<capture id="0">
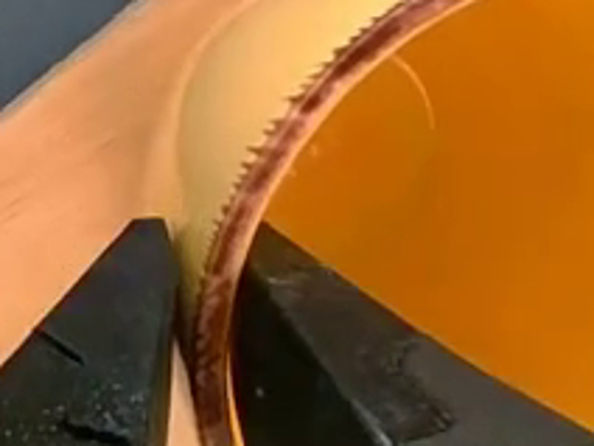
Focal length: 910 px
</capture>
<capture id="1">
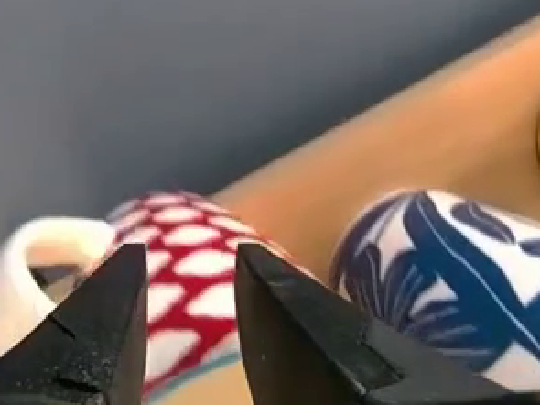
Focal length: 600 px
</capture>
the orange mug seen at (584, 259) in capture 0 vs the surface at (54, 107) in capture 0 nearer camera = orange mug seen at (584, 259) in capture 0
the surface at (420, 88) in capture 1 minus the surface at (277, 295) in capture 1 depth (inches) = 6
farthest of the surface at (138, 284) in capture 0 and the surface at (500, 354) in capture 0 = surface at (500, 354) in capture 0
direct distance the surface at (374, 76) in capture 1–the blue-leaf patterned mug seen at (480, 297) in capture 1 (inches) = 5
